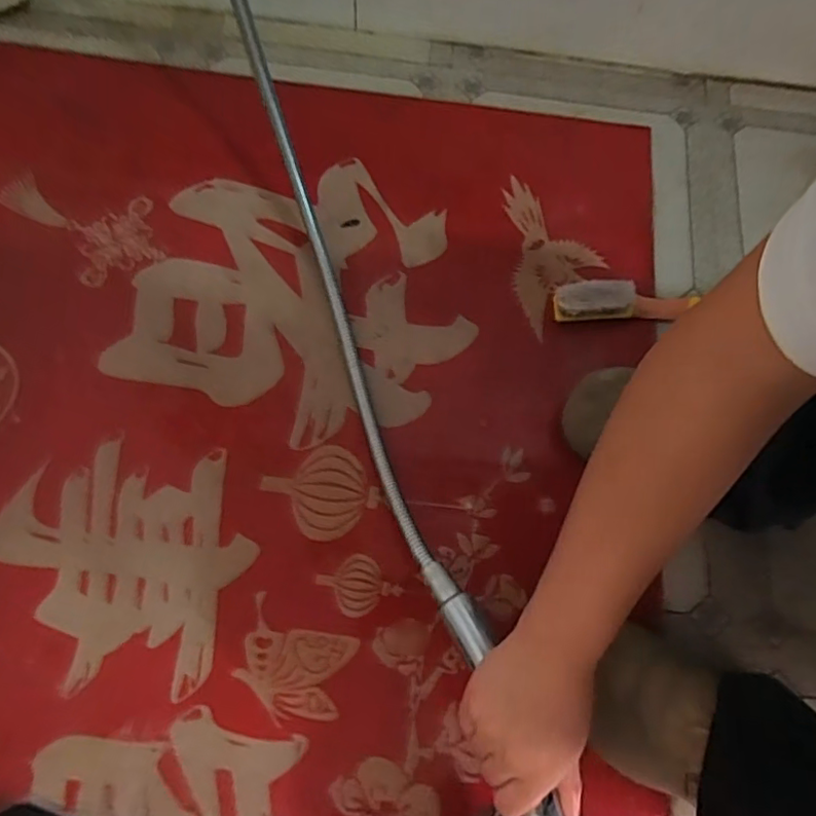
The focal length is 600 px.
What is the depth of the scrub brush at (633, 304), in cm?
58.1
